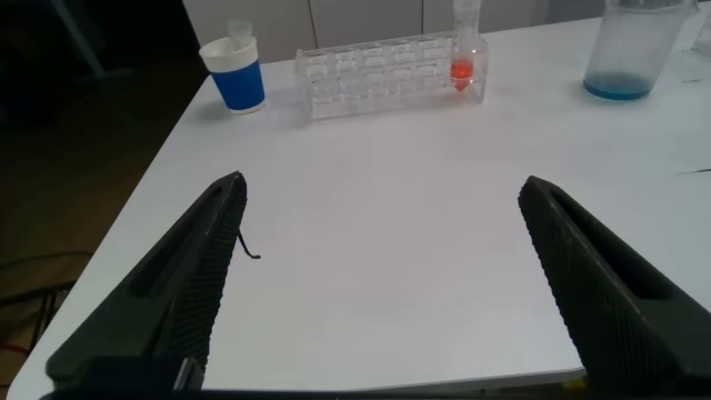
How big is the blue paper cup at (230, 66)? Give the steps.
Actual span: about 10.5 cm
Endpoints: (226, 38), (238, 113)
Span in pixels = sqrt((238 - 226)^2 + (113 - 38)^2) = 76 px
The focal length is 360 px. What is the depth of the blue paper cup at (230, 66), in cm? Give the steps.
Depth = focal length * actual span / span in pixels = 360 * 10.5 / 76 = 49.7 cm
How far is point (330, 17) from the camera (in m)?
1.273
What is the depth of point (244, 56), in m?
0.473
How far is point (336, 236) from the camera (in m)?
0.331
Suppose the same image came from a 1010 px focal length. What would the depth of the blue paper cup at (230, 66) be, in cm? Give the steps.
Depth = focal length * actual span / span in pixels = 1010 * 10.5 / 76 = 139.5 cm
